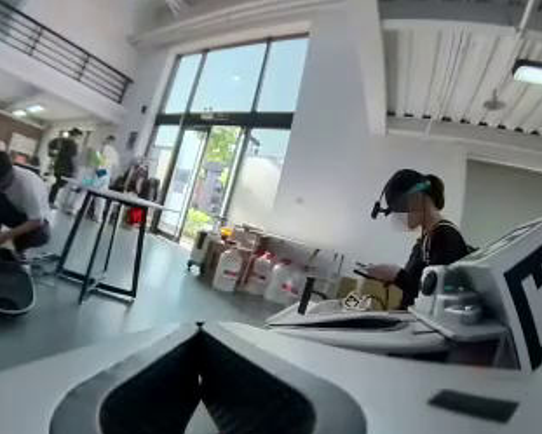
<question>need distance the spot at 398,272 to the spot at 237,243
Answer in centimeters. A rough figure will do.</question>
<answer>271 cm</answer>
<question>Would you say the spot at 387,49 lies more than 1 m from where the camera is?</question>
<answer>yes</answer>
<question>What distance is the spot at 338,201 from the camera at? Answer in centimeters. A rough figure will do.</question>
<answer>357 cm</answer>
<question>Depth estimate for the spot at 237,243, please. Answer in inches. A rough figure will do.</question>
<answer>143 in</answer>
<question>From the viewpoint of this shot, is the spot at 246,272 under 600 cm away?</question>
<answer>yes</answer>
